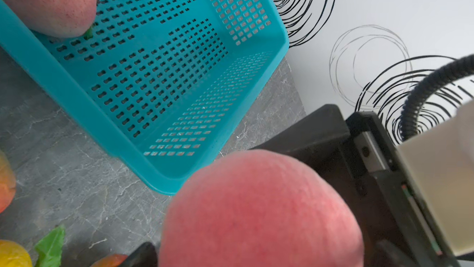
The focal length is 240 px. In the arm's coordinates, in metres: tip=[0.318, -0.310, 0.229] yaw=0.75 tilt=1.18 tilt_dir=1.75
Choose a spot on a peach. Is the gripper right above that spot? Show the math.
Peach: at (260, 261)
Where the gripper would land: (75, 240)
Error right in the image ≈ -0.027 m, after correcting for the viewing angle (in raw pixels, the point is right of the landing spot)
Error up in the image ≈ 0.000 m
Image right, in the arm's axes = (cos(yaw), sin(yaw)) = (cos(0.75), sin(0.75)) = (0.732, 0.682)
Image up, in the arm's axes = (-sin(yaw), cos(yaw)) = (-0.682, 0.732)
Move = error right × image right + error up × image up = -0.027 × (0.732, 0.682) + 0.000 × (-0.682, 0.732) = (-0.020, -0.018) m
Goal = tip + move = (0.318, -0.310) + (-0.020, -0.018) = (0.298, -0.328) m
Distance to move = √((-0.020)² + (-0.018)²) = 0.027 m
Lined up (within 0.02 m)? 0.027 ≥ 0.02, so no
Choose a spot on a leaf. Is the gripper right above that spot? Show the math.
Leaf: at (48, 248)
Where the gripper would land: (75, 240)
Error right in the image ≈ -0.031 m
Error up in the image ≈ -0.003 m
Image right, in the arm's axes = (cos(yaw), sin(yaw)) = (cos(0.75), sin(0.75)) = (0.732, 0.682)
Image up, in the arm's axes = (-sin(yaw), cos(yaw)) = (-0.682, 0.732)
Move = error right × image right + error up × image up = -0.031 × (0.732, 0.682) + (-0.003) × (-0.682, 0.732) = (-0.021, -0.023) m
Goal = tip + move = (0.318, -0.310) + (-0.021, -0.023) = (0.297, -0.333) m
Distance to move = √((-0.021)² + (-0.023)²) = 0.031 m
Lined up (within 0.02 m)? 0.031 ≥ 0.02, so no
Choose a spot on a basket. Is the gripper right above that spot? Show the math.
Basket: at (159, 85)
Where the gripper would land: (75, 240)
Error right in the image ≈ 0.046 m
Error up in the image ≈ 0.174 m
Image right, in the arm's axes = (cos(yaw), sin(yaw)) = (cos(0.75), sin(0.75)) = (0.732, 0.682)
Image up, in the arm's axes = (-sin(yaw), cos(yaw)) = (-0.682, 0.732)
Move = error right × image right + error up × image up = 0.046 × (0.732, 0.682) + 0.174 × (-0.682, 0.732) = (-0.085, 0.159) m
Goal = tip + move = (0.318, -0.310) + (-0.085, 0.159) = (0.233, -0.151) m
Distance to move = √((-0.085)² + 0.159²) = 0.180 m
Lined up (within 0.02 m)? 0.180 ≥ 0.02, so no
